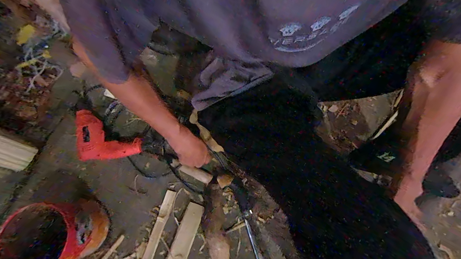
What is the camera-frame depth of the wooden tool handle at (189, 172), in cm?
62.7
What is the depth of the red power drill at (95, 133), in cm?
60.6
